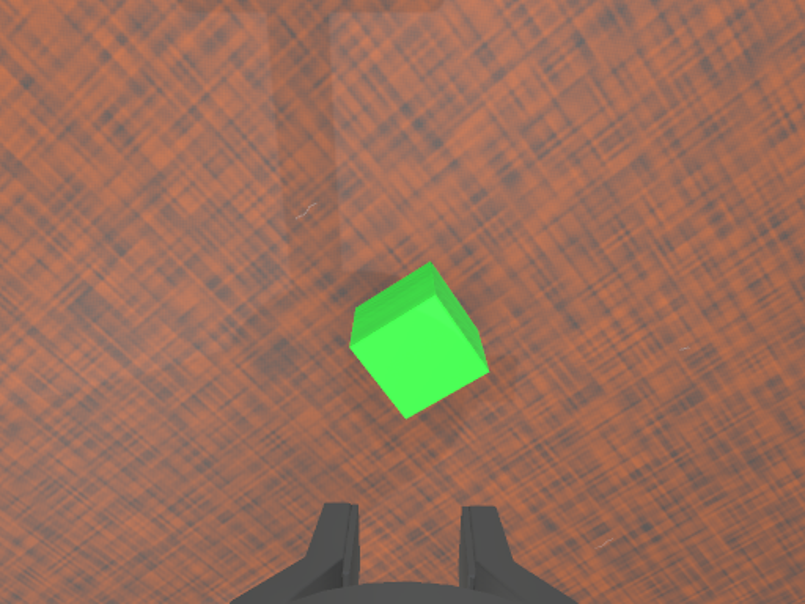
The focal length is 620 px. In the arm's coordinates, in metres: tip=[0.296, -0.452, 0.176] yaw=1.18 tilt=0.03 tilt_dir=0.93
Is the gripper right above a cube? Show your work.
Cube: pixel (417, 342)
Spot straight below the gripper: (405, 373)
Offset right in the image ≈ 0.004 m
Offset up in the image ≈ 0.014 m
Image right, in the arm's axes = (cos(yaw), sin(yaw)) = (cos(1.18), sin(1.18)) = (0.381, 0.925)
Image up, in the arm's axes = (-sin(yaw), cos(yaw)) = (-0.925, 0.381)
Move = offset right · image right + offset up · image up = 0.004 · (0.381, 0.925) + 0.014 · (-0.925, 0.381) = (-0.011, 0.009) m
Goal = tip + move = (0.296, -0.452) + (-0.011, 0.009) = (0.285, -0.443) m
Length of the move = √((-0.011)² + 0.009²) = 0.014 m
Lined up (within 0.02 m)? 0.014 < 0.02, so yes
